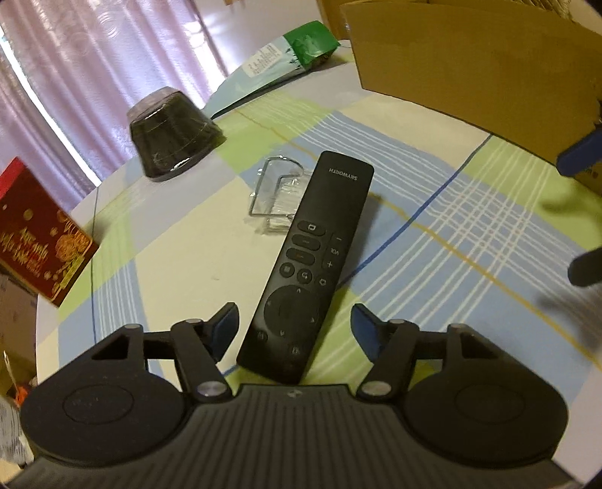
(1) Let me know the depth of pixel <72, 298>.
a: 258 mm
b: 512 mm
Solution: a
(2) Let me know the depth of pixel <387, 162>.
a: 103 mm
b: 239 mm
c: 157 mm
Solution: b
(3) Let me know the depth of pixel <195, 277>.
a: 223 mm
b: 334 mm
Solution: a
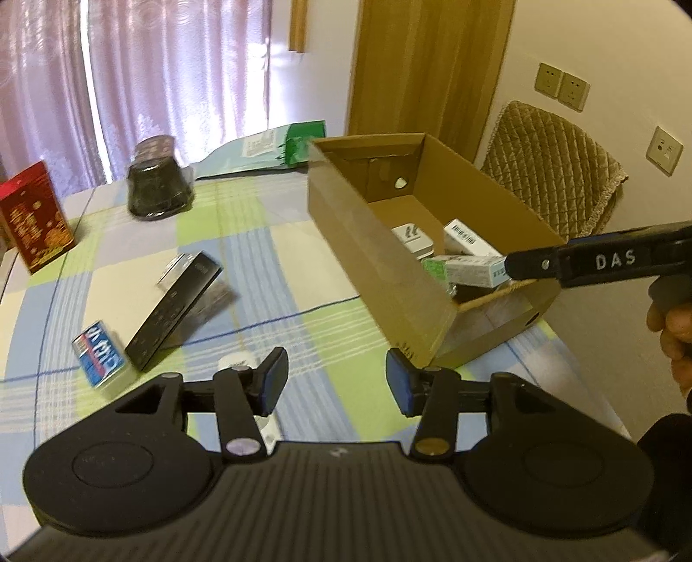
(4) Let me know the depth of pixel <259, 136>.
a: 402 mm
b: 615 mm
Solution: b
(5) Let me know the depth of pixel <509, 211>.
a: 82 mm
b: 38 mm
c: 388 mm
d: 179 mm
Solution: c
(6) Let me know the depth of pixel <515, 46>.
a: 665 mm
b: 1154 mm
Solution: a
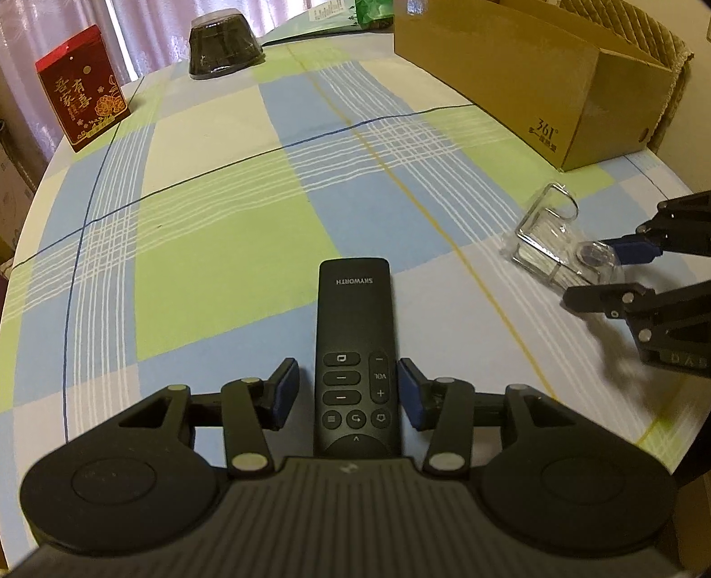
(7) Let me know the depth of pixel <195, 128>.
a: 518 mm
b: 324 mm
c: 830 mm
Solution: b
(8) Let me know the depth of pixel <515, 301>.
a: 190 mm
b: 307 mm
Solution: a
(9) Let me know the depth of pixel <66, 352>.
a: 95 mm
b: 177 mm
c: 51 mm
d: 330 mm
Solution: b
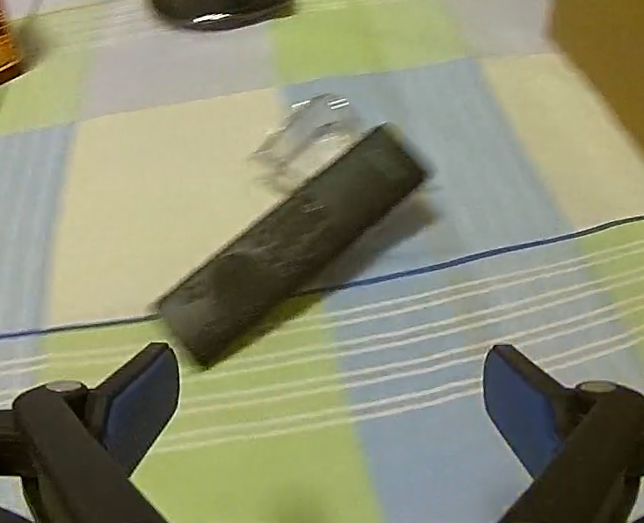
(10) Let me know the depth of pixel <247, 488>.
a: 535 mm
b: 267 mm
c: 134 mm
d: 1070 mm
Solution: b
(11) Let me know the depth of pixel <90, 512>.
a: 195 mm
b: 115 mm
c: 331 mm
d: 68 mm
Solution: d
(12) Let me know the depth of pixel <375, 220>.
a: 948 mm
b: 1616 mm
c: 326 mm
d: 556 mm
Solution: c
